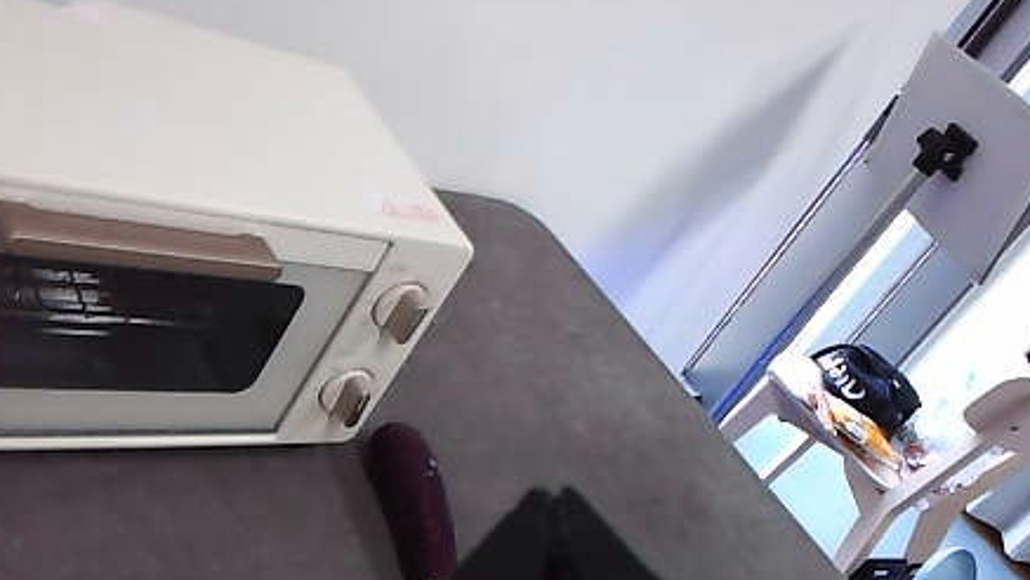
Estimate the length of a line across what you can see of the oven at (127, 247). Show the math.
Real size: about 25.4 cm
Edges: (127, 8), (127, 446)
Apparent size = 446 - 8 = 438 px
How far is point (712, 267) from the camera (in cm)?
174.7
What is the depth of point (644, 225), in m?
1.539
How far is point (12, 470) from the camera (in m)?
0.596
